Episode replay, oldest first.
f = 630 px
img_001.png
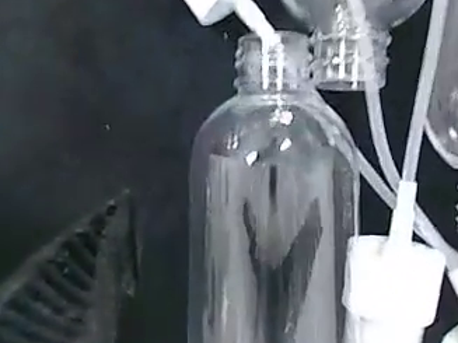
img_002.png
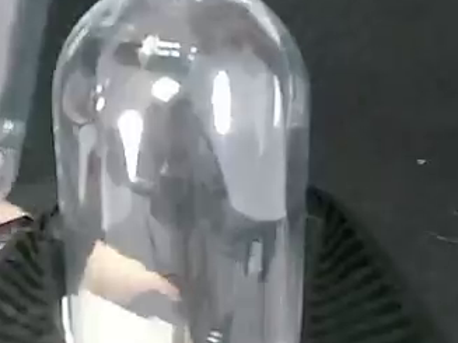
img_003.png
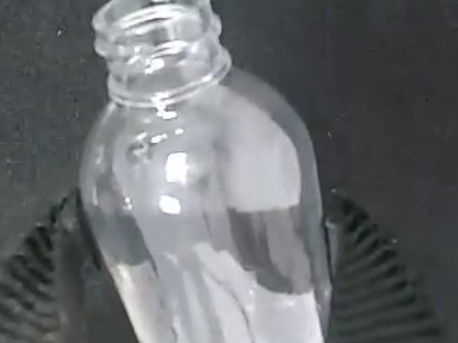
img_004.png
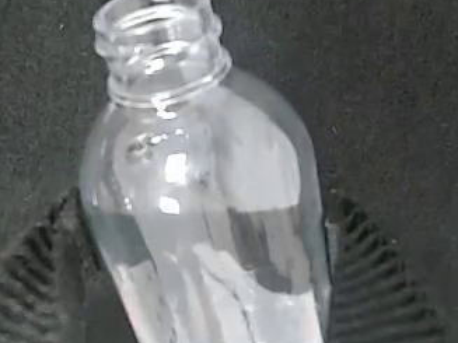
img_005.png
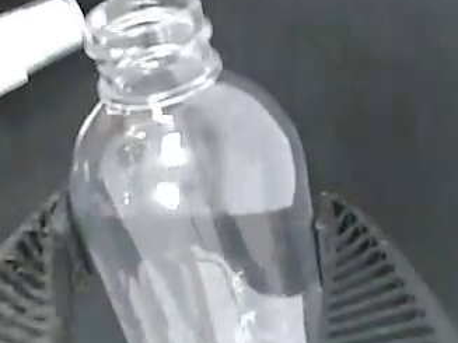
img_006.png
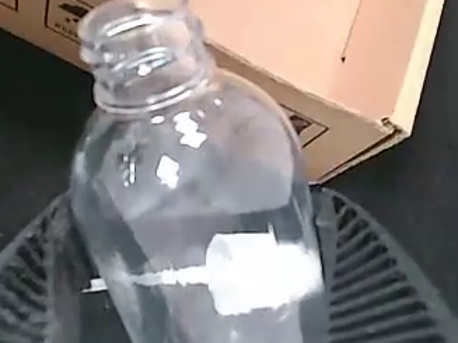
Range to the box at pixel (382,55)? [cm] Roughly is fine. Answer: 19 cm.
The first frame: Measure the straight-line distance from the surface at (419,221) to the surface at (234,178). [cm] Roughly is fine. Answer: 5 cm.
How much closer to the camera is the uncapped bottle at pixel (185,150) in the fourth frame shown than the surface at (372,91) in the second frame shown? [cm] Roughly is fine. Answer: 6 cm.
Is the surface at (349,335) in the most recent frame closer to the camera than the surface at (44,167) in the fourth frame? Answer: Yes.
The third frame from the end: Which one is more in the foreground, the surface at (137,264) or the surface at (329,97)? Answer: The surface at (137,264).
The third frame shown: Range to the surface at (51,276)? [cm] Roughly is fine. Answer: 11 cm.
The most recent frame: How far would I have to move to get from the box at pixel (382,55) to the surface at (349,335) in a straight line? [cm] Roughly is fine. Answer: 12 cm.
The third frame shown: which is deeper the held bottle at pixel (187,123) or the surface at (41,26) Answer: The surface at (41,26).
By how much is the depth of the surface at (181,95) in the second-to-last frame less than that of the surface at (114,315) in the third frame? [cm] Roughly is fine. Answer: 10 cm.
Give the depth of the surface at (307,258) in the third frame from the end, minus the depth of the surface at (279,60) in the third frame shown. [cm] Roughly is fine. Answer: -7 cm.
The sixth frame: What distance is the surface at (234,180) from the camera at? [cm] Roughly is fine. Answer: 11 cm.
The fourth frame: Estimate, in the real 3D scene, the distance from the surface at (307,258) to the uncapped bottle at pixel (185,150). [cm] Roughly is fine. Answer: 3 cm.
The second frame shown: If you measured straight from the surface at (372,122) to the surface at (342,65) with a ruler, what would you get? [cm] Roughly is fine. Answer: 2 cm.
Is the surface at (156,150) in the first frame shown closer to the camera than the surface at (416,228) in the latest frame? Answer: Yes.
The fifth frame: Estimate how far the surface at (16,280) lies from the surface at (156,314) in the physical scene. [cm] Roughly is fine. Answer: 3 cm.
